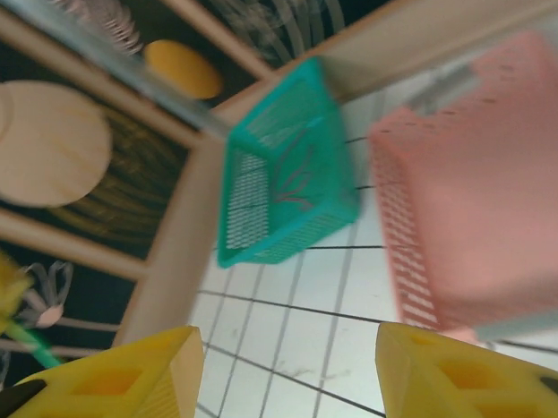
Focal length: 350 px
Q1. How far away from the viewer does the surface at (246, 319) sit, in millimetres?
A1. That's 634 millimetres.

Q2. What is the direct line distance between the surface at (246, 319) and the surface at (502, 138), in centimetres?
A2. I get 48.3 centimetres.

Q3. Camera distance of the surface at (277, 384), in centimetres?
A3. The depth is 51.8 centimetres.

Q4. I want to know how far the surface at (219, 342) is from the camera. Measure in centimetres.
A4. It's about 66.4 centimetres away.

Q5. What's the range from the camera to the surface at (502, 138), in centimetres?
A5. Close to 41.7 centimetres.

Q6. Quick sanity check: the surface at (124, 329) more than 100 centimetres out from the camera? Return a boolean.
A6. false

